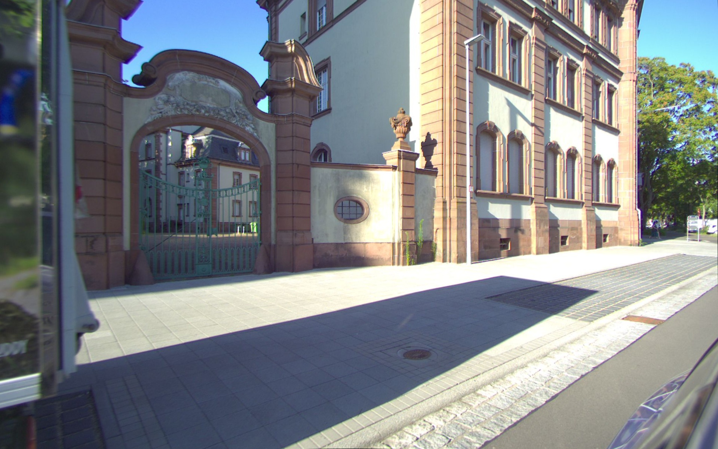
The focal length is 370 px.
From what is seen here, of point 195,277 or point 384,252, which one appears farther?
point 384,252

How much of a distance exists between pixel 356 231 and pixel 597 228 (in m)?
15.0

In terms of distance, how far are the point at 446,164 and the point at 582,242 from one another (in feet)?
35.3

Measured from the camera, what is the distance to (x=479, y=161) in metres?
13.5

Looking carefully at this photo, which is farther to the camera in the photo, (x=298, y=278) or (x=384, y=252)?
(x=384, y=252)

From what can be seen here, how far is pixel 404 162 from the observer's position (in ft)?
37.8

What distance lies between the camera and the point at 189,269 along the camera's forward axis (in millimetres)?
10065

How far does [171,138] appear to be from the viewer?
56.0 m

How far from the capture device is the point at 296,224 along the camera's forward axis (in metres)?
10.1

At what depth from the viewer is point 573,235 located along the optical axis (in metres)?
18.1

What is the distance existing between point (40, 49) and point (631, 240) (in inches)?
1069

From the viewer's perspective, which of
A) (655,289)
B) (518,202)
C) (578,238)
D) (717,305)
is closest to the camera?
(717,305)

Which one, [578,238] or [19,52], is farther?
[578,238]

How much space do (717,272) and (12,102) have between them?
50.7ft

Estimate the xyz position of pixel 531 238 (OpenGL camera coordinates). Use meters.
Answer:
(7.37, -0.75, -15.45)

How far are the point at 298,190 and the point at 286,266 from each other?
6.69 ft

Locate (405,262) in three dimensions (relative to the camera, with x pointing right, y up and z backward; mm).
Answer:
(1598, -1252, -11443)

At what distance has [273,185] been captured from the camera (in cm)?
1023

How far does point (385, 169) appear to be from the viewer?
11.4 m

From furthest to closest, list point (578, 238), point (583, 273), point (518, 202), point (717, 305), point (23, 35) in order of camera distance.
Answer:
1. point (578, 238)
2. point (518, 202)
3. point (583, 273)
4. point (717, 305)
5. point (23, 35)

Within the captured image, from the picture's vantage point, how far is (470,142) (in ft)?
40.1

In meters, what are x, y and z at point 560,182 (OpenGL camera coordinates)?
(9.75, 1.72, -17.57)

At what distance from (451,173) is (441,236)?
206 cm
